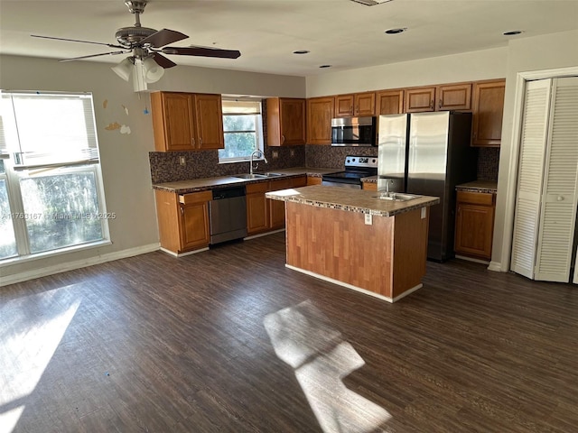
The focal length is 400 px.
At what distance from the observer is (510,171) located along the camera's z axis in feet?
13.8

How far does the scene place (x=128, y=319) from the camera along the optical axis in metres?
3.48

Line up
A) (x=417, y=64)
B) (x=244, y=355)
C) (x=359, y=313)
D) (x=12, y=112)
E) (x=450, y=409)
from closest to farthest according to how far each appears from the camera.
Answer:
(x=450, y=409) < (x=244, y=355) < (x=359, y=313) < (x=12, y=112) < (x=417, y=64)

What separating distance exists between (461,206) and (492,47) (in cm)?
181

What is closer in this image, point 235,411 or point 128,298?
point 235,411

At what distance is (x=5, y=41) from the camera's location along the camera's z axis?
3.51 meters

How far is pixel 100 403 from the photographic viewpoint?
2.42 m

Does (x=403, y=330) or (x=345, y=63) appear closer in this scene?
(x=403, y=330)

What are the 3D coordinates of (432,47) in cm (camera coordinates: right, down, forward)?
(157, -186, 437)

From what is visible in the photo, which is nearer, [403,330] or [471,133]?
[403,330]

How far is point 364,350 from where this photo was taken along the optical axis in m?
2.90

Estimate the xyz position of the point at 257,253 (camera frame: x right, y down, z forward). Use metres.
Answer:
(-0.41, 0.50, 5.27)

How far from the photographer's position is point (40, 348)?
3057mm

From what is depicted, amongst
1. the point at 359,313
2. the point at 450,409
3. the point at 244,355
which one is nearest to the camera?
the point at 450,409

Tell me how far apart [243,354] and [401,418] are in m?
1.18

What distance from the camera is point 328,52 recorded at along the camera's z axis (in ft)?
14.8

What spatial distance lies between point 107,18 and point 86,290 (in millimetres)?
2671

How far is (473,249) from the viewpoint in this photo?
4688mm

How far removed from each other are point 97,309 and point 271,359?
1.88 m

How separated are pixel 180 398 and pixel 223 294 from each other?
157 centimetres

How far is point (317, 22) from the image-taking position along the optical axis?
3205 mm

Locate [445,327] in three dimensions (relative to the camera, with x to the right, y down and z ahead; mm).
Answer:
(1263, 899, 3201)

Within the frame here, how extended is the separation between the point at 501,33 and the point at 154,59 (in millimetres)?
3181
